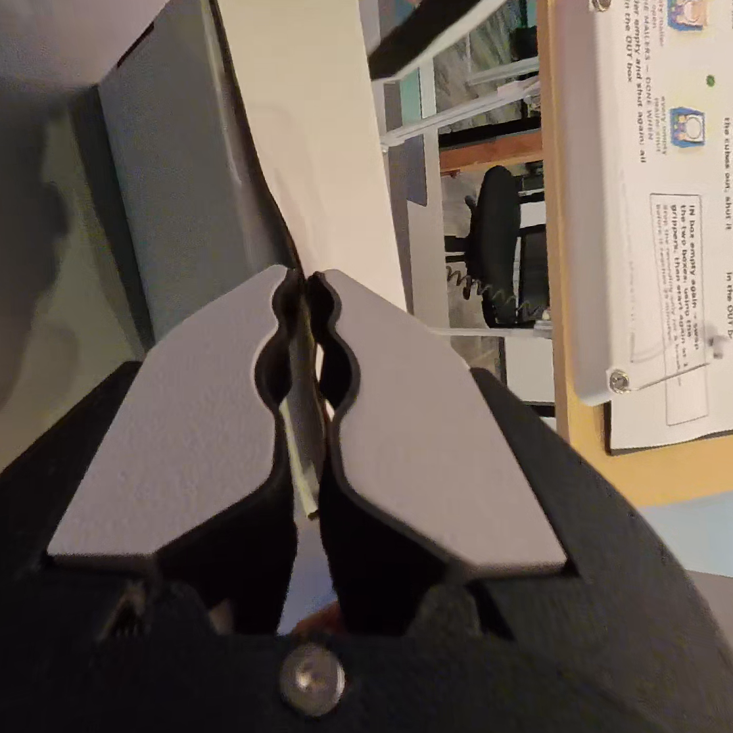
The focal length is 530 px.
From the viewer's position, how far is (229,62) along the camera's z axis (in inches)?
4.75

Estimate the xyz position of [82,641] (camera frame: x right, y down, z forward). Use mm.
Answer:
(-30, 28, 55)

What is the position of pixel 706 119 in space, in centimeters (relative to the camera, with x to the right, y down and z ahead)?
(19.0, -14.2, 31.2)

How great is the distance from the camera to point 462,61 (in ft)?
12.465

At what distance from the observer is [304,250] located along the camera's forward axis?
13.7cm

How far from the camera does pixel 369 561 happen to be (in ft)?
0.243

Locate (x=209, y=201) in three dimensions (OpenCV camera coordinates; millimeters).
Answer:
(-45, -47, 142)

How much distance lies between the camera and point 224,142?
0.128 m

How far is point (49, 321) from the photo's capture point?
0.177 m

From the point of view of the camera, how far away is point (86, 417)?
79mm

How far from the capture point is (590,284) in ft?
0.929

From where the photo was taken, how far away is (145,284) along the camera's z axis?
0.650 ft

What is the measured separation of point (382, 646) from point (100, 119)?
0.216 meters

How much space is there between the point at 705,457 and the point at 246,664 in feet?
1.148
